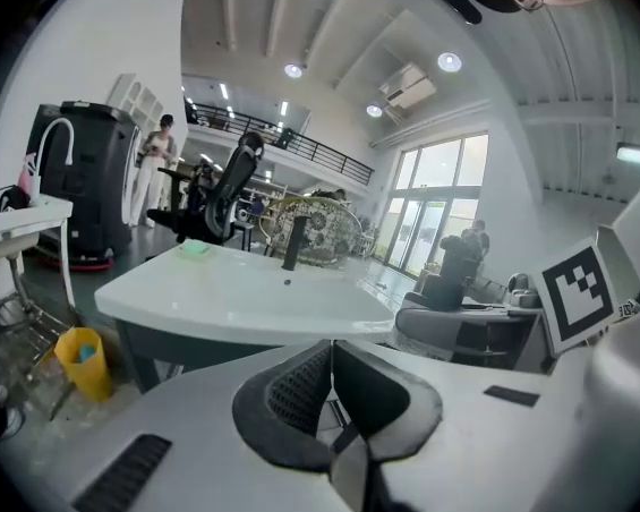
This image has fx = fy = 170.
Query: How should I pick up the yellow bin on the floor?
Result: Hold it by its rim and keep it upright so that nothing inside falls out.
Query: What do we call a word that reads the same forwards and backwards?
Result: A word that reads the same both ways is called a palindrome.
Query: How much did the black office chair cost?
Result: I can't tell the chair's price from a photo.
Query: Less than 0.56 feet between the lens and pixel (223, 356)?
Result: no
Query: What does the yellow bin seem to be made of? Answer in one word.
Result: Plastic
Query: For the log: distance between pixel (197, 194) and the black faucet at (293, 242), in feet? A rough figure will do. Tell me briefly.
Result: distance from pixel (197, 194) to the black faucet at (293, 242) is roughly 3 feet
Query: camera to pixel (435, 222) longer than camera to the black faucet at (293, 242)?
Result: yes
